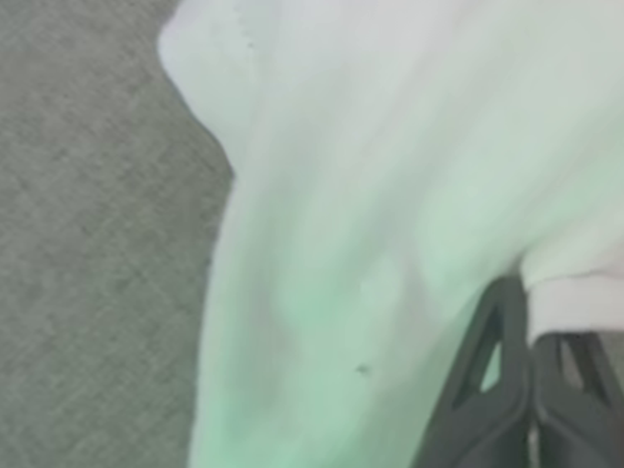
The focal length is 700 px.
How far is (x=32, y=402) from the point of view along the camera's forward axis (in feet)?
0.494

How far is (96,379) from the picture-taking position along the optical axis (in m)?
0.147

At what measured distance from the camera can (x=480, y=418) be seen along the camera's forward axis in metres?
0.077

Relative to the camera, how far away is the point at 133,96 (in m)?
0.156

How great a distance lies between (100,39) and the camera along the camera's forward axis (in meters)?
0.161

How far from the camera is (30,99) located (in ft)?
0.538

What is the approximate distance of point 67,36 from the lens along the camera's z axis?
164 millimetres

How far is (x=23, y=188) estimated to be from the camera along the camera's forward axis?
0.526 feet

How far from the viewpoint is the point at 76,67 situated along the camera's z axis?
0.531ft
